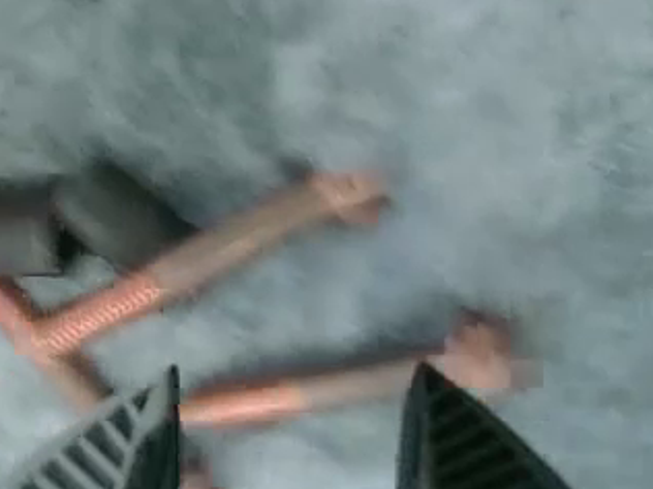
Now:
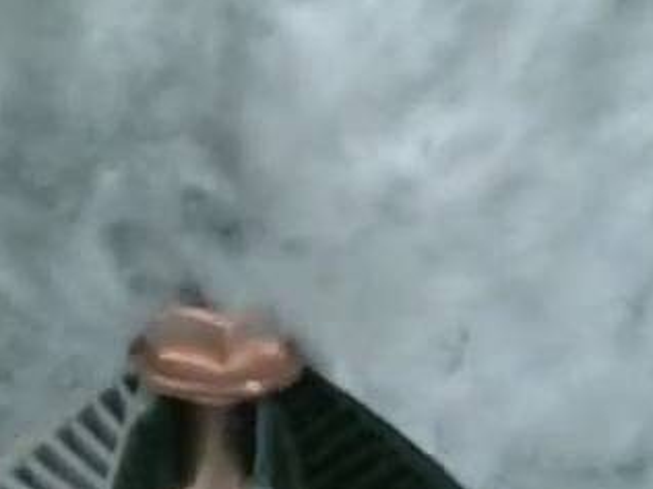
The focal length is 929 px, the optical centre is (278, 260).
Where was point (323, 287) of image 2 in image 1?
[357, 83]
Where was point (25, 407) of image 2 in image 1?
[172, 150]
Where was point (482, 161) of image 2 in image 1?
[462, 2]
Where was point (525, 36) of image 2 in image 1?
out of view
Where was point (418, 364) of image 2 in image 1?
[413, 142]
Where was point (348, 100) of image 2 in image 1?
out of view
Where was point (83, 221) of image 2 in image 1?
[218, 28]
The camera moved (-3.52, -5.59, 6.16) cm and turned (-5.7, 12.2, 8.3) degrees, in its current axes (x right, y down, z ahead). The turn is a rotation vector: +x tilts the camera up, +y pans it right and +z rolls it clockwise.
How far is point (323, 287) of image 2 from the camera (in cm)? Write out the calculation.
In image 1: (357, 83)
Lens distortion: small
Without the rotation = (357, 83) rotated by (5.7, -12.2, -8.3) degrees = (124, -12)
Parallax in y = -12 - 287 = -299 px
Pixels from centre = -12 - 260 = -272 px
Depth = (focal length * move down - pixels from centre * move ahead) / parallax = (929 * (-5.59) - (-272) * 6.16) / (-299) = (-5193.11 - (-1675.52)) / (-299) = -3517.59 / (-299) = 11.8 cm
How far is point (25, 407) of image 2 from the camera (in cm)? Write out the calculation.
In image 1: (172, 150)
Lens distortion: small
Without the rotation = (172, 150) rotated by (5.7, -12.2, -8.3) degrees = (-63, 79)
Parallax in y = 79 - 407 = -328 px
Pixels from centre = 79 - 260 = -181 px
Depth = (focal length * move down - pixels from centre * move ahead) / parallax = (929 * (-5.59) - (-181) * 6.16) / (-328) = (-5193.11 - (-1114.96)) / (-328) = -4078.15 / (-328) = 12.4 cm
